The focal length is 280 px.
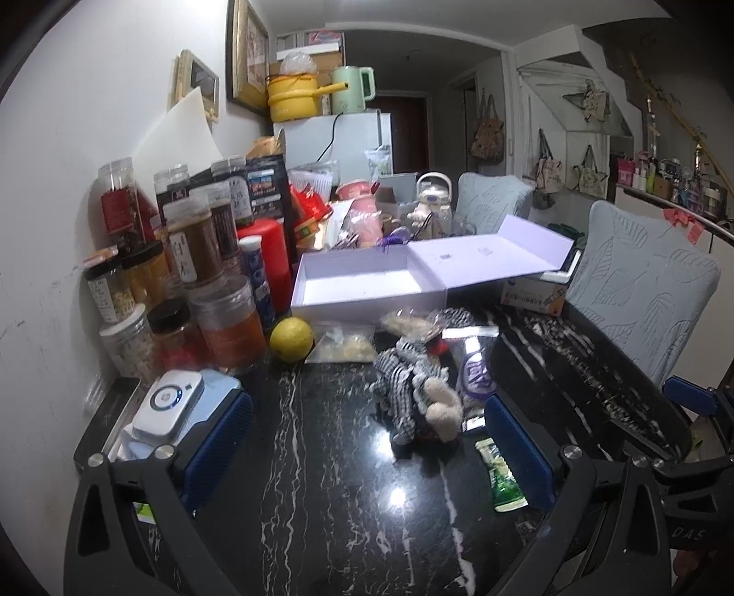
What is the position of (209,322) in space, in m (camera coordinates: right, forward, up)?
(-0.185, 0.299, -0.015)

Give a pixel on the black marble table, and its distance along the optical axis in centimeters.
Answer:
[321,482], 21.4 centimeters

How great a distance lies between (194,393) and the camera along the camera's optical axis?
0.818 feet

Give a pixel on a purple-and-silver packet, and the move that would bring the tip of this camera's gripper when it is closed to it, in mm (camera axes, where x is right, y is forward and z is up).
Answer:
(475,381), offset (110, 130, -36)

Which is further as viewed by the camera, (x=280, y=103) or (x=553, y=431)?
(x=280, y=103)

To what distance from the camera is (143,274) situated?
299mm

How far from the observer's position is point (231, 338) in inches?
12.39

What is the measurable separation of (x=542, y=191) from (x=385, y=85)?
258.0cm

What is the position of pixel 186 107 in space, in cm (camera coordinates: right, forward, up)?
(-38.5, 39.4, 43.7)

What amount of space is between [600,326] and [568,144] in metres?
2.171

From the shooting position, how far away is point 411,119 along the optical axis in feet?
10.873

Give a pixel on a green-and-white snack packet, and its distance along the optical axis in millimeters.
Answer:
(500, 477), 193 millimeters

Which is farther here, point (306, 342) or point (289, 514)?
point (306, 342)

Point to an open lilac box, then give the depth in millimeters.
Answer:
(363, 287), 532 millimeters

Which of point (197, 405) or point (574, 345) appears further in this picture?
point (574, 345)

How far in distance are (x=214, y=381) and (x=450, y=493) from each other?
27.5 centimetres

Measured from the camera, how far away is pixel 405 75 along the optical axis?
2.393m

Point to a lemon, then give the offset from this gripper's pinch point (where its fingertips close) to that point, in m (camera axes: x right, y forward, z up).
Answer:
[291,340], offset (-0.089, 0.203, -0.003)

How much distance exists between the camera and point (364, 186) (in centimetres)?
64.4

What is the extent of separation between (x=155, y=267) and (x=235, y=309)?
153mm

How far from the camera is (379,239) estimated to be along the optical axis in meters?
0.611

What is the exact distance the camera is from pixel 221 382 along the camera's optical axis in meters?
0.288
